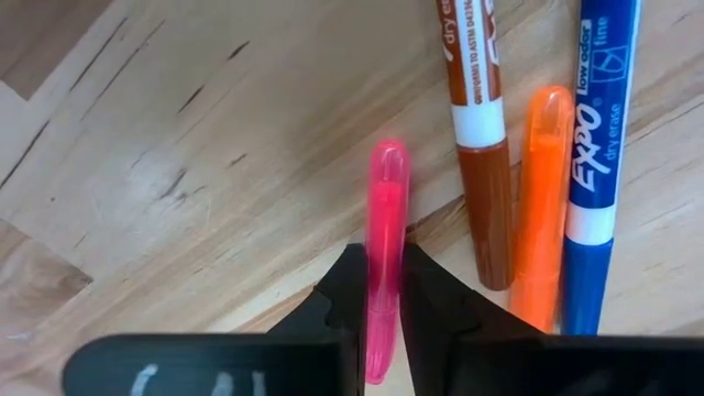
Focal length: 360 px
The depth of the spot at pixel (596,106) is sixty-seven millimetres.
distance from the spot at pixel (587,296) to the blue marker at (600,144) is roughly forty millimetres
Relative to the camera, the blue marker at (600,144) sits at a depth of seventy millimetres.
Between the spot at pixel (184,339) and the spot at pixel (587,296), the one that comes first in depth is the spot at pixel (184,339).
The distance from the camera to the pink marker at (385,198) is seventy-seven millimetres.
A string stretched from the spot at pixel (218,154) to the pink marker at (385,198) would measure thirty-eight millimetres.
From the lens, the spot at pixel (218,154) is about seventy-eight millimetres away.
